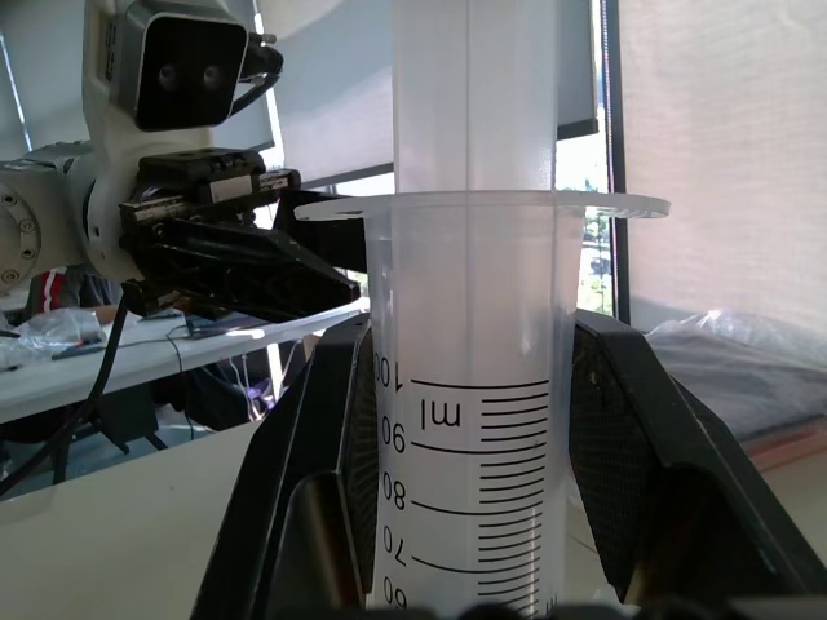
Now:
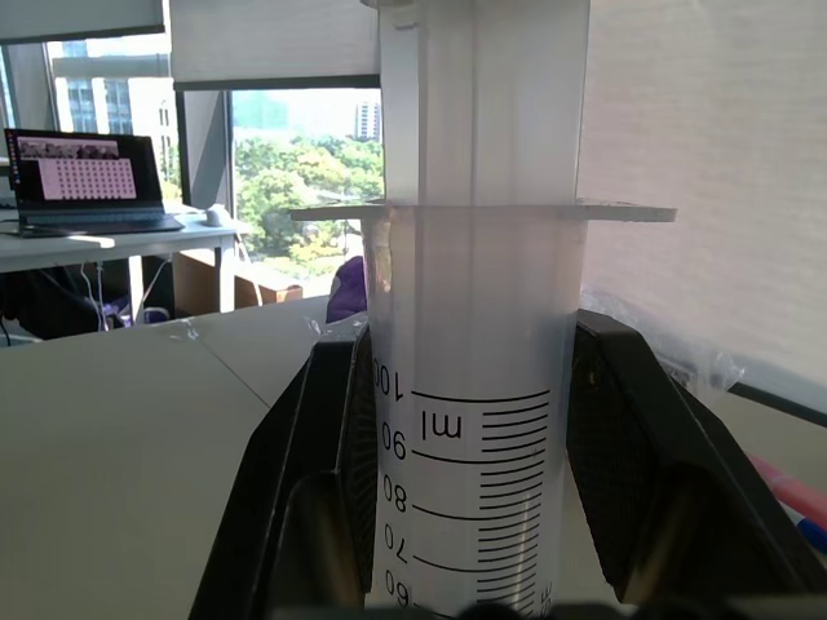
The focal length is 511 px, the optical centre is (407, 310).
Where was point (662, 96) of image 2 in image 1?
[765, 109]
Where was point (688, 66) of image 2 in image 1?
[788, 75]
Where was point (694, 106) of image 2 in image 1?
[804, 111]
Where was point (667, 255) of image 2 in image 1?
[806, 261]
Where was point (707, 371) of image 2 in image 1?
out of view
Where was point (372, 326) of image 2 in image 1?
on the gripper
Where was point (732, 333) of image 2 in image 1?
out of view
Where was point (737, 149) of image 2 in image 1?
out of view
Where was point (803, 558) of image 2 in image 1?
on the gripper
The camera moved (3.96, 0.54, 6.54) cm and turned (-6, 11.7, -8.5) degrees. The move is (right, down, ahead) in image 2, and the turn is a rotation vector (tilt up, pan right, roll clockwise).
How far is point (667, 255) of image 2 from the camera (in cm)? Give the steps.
In image 1: (806, 261)
Lens distortion: small
Corrected for the turn = (806, 261) rotated by (6, -11.7, 8.5) degrees = (668, 262)
Shift in y = 262 - 255 = 7 px, too small to triangulate
Depth ≈ 72.7 cm
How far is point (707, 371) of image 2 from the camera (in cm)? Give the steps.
In image 1: out of view, so can't triangulate
Depth ≈ 46.4 cm
